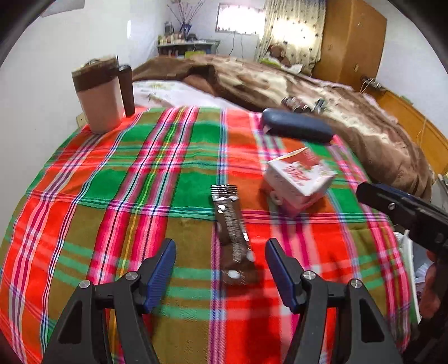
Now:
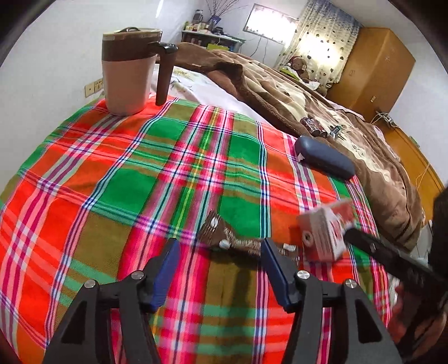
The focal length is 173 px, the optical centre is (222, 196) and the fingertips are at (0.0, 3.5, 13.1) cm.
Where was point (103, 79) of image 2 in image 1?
[82, 108]
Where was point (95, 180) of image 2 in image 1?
[81, 183]
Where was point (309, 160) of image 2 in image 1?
[277, 130]
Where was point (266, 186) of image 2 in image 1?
[224, 158]
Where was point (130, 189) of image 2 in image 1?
[107, 183]
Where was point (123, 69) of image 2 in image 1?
[94, 95]
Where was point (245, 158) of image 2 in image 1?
[206, 141]
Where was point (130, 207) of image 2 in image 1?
[105, 196]
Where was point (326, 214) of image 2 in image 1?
[281, 166]
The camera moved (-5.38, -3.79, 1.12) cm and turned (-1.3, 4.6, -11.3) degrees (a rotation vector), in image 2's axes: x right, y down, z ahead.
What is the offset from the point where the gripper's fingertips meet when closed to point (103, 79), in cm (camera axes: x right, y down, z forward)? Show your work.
Match in image 1: (82, 108)
Lens distortion: too large to triangulate
Depth ≈ 15.9 cm
Right of the camera ≈ -17.0 cm
Down from the camera ≈ -16.8 cm
Offset = (right, down, depth) − fingertips = (-17.0, -16.8, 15.9) − (0.0, 3.5, 13.1) = (-17.0, -20.3, 2.8) cm
If I closed now, would that point be between the fingertips? no
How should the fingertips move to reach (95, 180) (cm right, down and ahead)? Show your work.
Match in image 1: (81, 183)
Lens distortion: too large to triangulate
Depth ≈ 13.2 cm
Right of the camera ≈ -12.2 cm
Down from the camera ≈ -1.5 cm
Offset = (right, down, depth) − fingertips = (-12.2, -1.5, 13.2) − (0.0, 3.5, 13.1) = (-12.2, -5.0, 0.1) cm
If I closed now, would that point be between the fingertips? no
